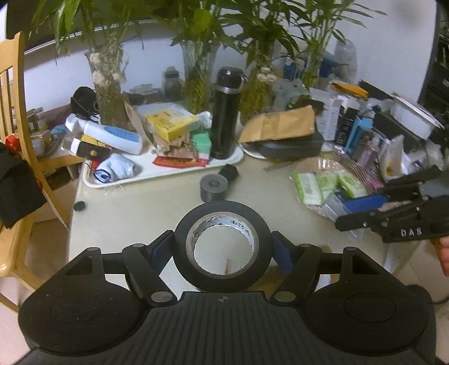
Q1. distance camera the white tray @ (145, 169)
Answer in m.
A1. about 0.499 metres

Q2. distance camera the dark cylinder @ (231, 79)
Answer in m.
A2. about 0.412 metres

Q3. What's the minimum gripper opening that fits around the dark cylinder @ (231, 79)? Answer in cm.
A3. about 5.8 centimetres

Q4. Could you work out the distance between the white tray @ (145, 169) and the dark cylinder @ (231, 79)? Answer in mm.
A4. about 298 millimetres

